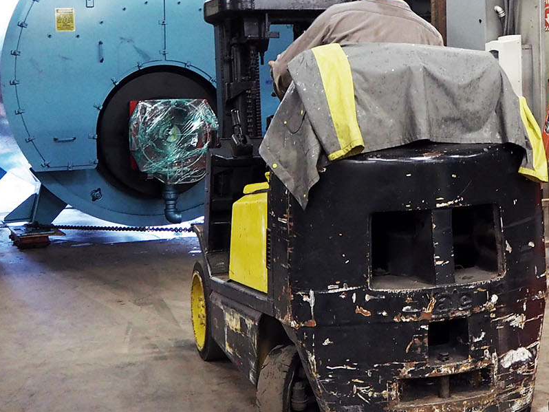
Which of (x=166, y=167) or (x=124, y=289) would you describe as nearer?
(x=124, y=289)

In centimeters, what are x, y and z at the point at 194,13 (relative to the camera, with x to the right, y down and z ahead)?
(-70, -169, 844)

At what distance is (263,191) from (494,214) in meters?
1.04

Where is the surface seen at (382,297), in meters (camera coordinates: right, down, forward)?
(0.36, 0.30, 3.22)

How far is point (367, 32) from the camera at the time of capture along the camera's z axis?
3692 mm

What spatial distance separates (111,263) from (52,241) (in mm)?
1439

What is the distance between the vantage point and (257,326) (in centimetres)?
380

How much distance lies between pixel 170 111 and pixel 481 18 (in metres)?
2.91

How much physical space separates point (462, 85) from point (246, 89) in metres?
1.57

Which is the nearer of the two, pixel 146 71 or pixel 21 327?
pixel 21 327

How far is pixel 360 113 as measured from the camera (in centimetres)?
319

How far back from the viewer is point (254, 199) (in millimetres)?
3965

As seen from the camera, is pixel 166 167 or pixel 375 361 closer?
pixel 375 361

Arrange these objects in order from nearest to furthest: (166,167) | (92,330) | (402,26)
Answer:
(402,26), (92,330), (166,167)

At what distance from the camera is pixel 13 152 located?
889cm

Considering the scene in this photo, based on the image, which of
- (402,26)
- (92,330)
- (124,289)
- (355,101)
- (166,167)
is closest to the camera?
(355,101)

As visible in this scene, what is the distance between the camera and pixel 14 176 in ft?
32.0

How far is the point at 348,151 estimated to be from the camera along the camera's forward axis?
3.13m

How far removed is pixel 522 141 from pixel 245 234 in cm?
125

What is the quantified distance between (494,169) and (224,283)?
4.75 feet

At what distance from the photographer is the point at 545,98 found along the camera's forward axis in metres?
6.24

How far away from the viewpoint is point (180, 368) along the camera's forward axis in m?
4.75

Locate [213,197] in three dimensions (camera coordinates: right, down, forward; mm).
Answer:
(-289, -45, 4752)
